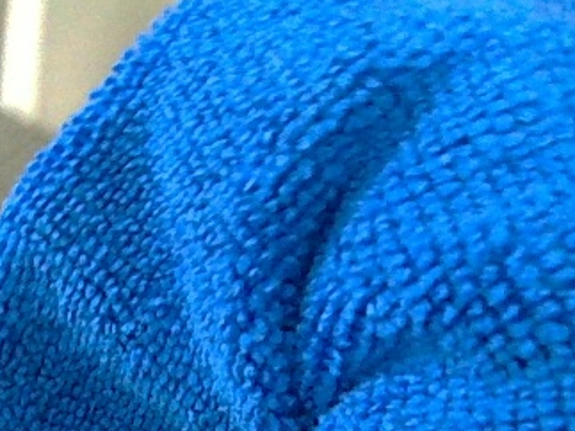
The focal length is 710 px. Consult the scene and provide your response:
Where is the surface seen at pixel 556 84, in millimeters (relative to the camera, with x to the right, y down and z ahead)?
(24, -12, 65)

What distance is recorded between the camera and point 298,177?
65 millimetres

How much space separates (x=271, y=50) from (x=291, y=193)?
1.5 cm

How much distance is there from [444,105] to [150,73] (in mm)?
31

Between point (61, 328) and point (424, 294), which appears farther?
point (61, 328)

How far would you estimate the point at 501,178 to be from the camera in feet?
0.207

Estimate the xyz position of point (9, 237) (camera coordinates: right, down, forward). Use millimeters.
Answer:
(-31, 3, 78)

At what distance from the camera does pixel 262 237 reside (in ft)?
0.218

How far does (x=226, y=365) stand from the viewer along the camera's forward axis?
0.070m

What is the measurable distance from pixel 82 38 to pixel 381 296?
1.523 feet

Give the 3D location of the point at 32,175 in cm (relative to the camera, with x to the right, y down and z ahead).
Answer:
(-2.8, -0.4, 7.8)

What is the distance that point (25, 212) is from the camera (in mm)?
78

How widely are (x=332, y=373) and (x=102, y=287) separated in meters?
0.029

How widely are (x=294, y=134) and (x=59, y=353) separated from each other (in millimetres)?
41

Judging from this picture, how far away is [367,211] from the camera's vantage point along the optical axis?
0.065 meters

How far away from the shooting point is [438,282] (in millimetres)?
61

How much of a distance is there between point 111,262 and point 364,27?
36 mm

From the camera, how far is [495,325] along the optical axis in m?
0.060

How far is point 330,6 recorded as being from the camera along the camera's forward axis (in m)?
0.072
